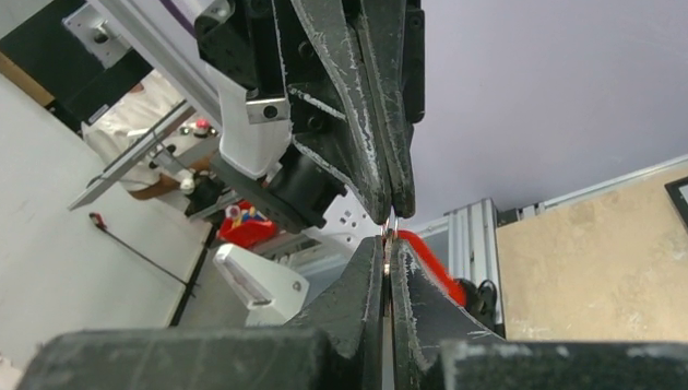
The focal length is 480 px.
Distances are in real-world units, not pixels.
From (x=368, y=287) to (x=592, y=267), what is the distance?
68.0cm

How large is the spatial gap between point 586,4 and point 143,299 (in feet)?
8.924

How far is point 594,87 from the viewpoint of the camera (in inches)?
27.64

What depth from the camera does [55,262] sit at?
2441 millimetres

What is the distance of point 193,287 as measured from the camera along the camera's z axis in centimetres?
307.5

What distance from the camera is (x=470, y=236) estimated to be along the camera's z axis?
85.5 cm

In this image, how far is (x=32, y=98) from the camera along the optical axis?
263.7 centimetres

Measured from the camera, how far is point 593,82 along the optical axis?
69.7cm

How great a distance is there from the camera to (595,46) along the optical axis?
659 millimetres

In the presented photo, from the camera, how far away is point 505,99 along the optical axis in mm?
749

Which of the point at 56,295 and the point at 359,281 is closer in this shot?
the point at 359,281

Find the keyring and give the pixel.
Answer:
(389, 234)

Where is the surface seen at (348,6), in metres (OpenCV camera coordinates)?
(0.002, -0.066, 0.165)

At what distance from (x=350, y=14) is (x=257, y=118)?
7.0 cm

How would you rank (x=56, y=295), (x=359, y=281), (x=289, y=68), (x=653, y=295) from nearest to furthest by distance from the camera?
1. (x=359, y=281)
2. (x=289, y=68)
3. (x=653, y=295)
4. (x=56, y=295)

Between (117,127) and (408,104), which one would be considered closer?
(408,104)

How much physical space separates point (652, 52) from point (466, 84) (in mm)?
274

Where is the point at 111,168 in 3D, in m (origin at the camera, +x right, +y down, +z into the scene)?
(-0.554, -0.064, 1.196)
